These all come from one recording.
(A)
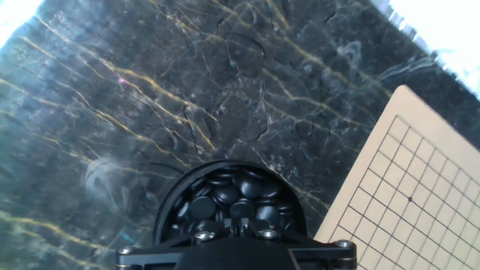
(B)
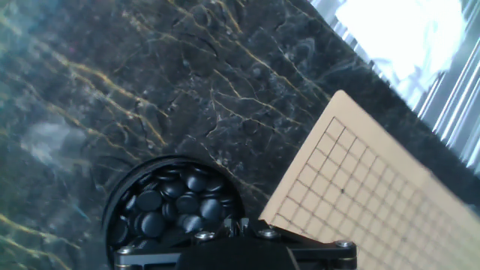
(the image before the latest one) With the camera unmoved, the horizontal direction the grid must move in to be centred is left.
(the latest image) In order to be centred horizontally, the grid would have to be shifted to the left.
